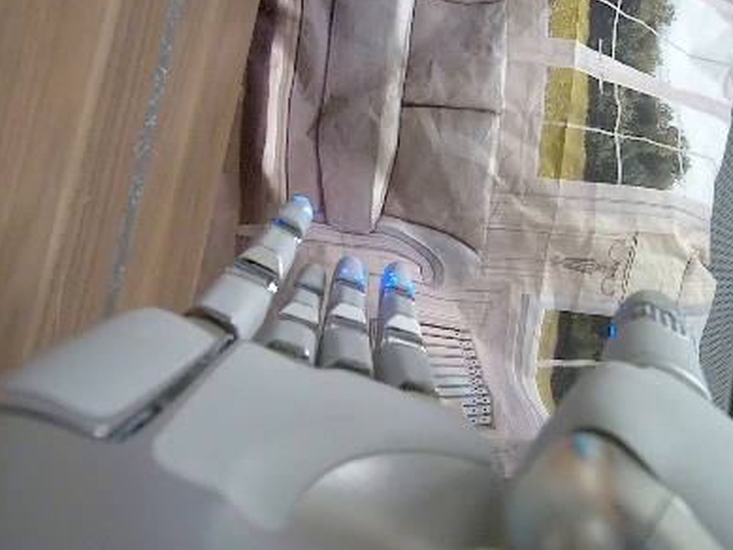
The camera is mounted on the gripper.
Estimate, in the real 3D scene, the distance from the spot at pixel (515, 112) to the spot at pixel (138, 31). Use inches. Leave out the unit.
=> 19.3
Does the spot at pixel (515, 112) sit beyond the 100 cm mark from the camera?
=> No.
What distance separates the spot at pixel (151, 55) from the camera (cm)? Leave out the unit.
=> 29.3
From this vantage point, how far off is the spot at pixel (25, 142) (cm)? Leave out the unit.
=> 19.3
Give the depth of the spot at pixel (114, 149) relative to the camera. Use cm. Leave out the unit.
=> 27.1
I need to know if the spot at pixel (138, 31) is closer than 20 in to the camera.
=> Yes.
